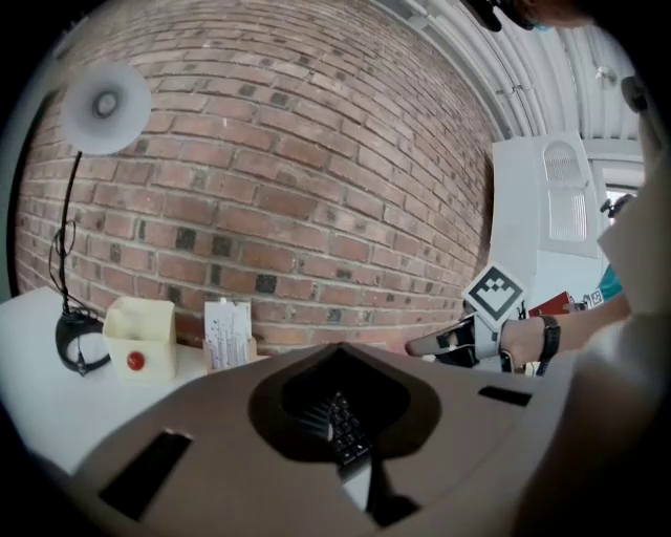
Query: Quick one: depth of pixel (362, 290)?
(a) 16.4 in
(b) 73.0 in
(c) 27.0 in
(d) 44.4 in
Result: a
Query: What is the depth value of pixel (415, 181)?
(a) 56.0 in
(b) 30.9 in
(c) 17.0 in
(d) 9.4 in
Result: c
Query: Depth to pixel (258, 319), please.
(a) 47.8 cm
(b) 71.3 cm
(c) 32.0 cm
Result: c
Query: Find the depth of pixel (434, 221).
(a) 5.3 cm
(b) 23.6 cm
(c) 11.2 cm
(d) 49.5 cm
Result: d
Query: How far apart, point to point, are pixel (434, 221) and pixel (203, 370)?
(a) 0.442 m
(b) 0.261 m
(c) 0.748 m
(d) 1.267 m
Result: c
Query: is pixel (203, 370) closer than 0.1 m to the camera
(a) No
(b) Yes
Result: a
